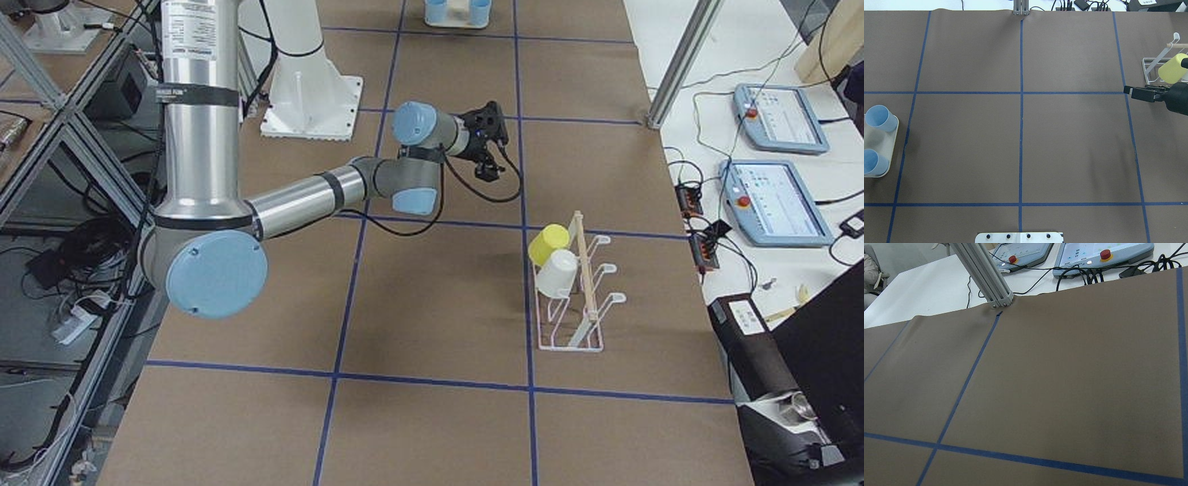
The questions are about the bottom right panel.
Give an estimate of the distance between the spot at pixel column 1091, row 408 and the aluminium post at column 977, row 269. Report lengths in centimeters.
40.7 cm
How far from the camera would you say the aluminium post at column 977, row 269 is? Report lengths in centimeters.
59.9 cm
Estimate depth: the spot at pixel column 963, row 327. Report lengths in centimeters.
70.9 cm
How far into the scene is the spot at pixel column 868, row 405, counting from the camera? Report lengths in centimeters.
67.0 cm
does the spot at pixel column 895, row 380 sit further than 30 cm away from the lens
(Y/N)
Y
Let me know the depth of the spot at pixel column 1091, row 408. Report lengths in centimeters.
39.0 cm
